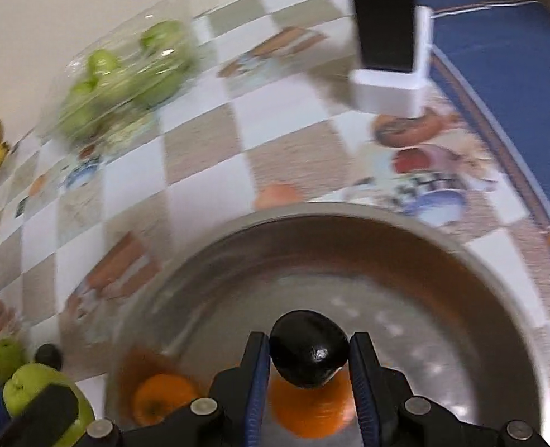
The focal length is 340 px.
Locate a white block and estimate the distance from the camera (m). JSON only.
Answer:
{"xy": [389, 92], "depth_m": 0.205}

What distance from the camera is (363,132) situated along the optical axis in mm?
223

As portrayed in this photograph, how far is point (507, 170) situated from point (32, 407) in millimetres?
275

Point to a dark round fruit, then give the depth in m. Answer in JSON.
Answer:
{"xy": [309, 355], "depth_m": 0.109}

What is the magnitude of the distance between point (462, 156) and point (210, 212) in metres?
0.171

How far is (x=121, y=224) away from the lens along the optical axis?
25.5 cm

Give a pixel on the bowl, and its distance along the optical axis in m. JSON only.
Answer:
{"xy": [419, 284], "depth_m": 0.161}

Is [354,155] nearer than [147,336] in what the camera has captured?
No

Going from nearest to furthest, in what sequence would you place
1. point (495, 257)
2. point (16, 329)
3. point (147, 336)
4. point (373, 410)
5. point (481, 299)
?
1. point (373, 410)
2. point (481, 299)
3. point (495, 257)
4. point (147, 336)
5. point (16, 329)

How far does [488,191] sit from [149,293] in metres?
0.209

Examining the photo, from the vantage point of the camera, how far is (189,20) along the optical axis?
0.893ft

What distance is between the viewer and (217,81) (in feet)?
0.963

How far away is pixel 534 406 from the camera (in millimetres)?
102

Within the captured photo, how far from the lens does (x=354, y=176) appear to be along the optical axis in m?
0.210

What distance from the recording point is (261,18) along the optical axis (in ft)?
1.066

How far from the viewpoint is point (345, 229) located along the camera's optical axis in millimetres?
170

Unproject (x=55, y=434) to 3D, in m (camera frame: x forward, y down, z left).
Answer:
(0.093, 0.077, 0.087)

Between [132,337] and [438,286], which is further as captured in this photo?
[132,337]

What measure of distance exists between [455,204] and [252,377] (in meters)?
0.156

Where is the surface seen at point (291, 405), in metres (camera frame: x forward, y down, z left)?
(0.134, 0.079, -0.006)
